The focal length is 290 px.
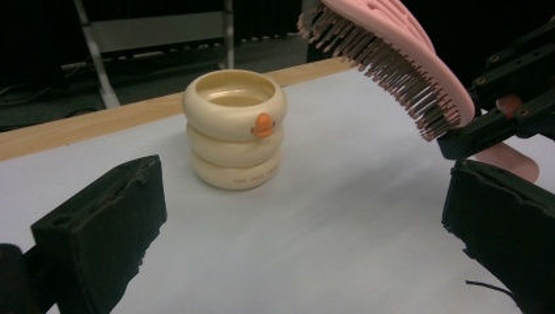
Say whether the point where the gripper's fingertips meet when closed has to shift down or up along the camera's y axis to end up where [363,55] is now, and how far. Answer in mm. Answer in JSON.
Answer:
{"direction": "up", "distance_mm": 61}

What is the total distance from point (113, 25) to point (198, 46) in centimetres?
77.9

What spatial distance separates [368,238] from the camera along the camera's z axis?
0.901ft

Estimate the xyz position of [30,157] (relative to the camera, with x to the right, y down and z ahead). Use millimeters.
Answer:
(-278, 0, 318)

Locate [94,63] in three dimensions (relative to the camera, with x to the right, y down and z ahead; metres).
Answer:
(-0.927, -0.478, 1.432)

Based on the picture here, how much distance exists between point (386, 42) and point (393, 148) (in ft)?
0.916

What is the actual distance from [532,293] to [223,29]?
1895mm

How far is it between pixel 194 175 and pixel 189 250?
0.308 feet

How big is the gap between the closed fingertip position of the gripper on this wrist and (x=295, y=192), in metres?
0.201

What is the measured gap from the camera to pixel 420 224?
11.56 inches

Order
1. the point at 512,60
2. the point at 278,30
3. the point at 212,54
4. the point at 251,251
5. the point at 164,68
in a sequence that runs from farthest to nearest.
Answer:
the point at 278,30 > the point at 212,54 > the point at 164,68 > the point at 251,251 > the point at 512,60

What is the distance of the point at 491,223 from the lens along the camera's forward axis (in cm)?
7.4

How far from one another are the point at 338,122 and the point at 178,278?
0.998 ft

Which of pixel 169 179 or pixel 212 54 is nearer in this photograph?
pixel 169 179

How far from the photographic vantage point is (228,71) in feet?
0.999

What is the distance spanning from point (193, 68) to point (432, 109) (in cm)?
197.6

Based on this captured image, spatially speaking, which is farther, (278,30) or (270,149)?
(278,30)

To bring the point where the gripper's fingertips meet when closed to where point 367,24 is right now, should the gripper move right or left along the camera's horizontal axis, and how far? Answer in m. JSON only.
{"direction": "right", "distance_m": 0.031}

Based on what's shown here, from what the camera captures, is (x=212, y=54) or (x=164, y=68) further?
(x=212, y=54)

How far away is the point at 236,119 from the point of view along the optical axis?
9.71 inches

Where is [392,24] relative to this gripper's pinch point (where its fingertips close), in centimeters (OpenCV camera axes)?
(4.3, -6.8, 1.5)

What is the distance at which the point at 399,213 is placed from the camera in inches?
11.90

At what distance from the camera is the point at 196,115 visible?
254 mm

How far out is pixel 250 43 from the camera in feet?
7.823

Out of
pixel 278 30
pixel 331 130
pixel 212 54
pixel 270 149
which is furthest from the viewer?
pixel 278 30

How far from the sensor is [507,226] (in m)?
0.070

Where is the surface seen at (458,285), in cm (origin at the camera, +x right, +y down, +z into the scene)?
(15.8, 11.2, 24.5)
